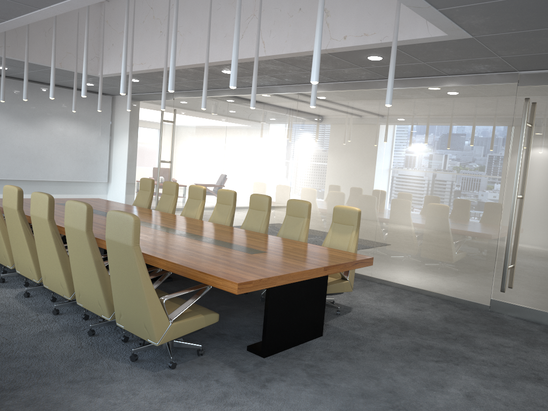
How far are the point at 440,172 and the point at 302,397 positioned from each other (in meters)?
4.81

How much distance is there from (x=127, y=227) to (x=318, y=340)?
8.39ft

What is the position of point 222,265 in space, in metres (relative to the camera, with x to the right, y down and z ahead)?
(-0.50, 0.58, 4.63)

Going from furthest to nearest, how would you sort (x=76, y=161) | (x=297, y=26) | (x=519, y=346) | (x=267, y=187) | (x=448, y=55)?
(x=76, y=161) > (x=267, y=187) > (x=297, y=26) > (x=448, y=55) > (x=519, y=346)

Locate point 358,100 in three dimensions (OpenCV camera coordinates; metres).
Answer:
(1.51, -1.88, 8.49)

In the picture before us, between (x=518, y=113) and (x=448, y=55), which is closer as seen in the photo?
(x=448, y=55)

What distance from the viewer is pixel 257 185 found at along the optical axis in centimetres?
1013

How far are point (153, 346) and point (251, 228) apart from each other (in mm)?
3429

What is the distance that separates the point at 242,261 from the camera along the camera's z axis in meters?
4.85

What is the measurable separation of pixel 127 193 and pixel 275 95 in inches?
232

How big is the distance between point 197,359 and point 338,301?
2.93 metres

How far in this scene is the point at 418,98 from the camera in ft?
25.5

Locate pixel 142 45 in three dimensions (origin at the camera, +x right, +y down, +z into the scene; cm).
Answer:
(-252, -306, 910)

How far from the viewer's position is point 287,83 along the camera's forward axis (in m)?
9.36

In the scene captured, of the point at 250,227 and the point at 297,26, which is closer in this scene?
the point at 297,26

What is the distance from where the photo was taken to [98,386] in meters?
3.87

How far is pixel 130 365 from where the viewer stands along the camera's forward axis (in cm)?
430

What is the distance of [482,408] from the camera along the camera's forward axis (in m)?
4.03

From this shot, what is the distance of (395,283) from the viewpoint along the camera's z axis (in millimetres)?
8057

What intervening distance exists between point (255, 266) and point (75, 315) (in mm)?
2317

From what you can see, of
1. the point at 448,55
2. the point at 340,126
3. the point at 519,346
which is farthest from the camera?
the point at 340,126

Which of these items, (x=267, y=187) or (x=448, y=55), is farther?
(x=267, y=187)

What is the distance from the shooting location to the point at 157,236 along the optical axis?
5945 mm
